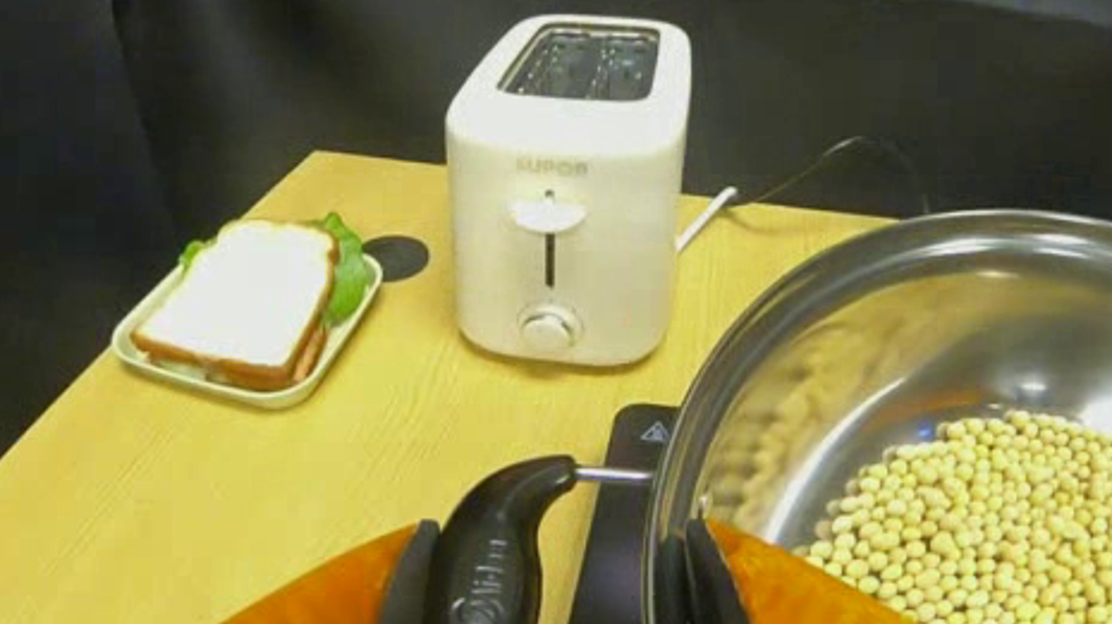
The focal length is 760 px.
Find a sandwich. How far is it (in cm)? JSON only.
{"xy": [237, 328], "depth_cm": 37.9}
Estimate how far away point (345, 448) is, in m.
0.348
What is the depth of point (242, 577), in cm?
26.9
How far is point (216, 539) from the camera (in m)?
0.285
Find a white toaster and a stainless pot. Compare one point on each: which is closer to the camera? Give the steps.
White toaster: at (565, 118), depth ≈ 36.0 cm
Stainless pot: at (981, 309), depth ≈ 21.9 cm
Depths: 21.9 < 36.0
Answer: stainless pot
